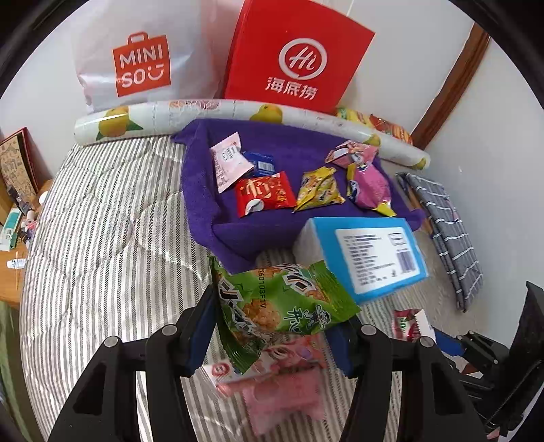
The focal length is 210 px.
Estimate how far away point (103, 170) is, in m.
0.218
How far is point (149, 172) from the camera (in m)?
0.238
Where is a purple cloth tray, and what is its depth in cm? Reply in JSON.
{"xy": [235, 240], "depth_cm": 18.2}
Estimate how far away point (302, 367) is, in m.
0.154
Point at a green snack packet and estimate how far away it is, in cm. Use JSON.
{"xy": [284, 298], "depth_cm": 9.9}
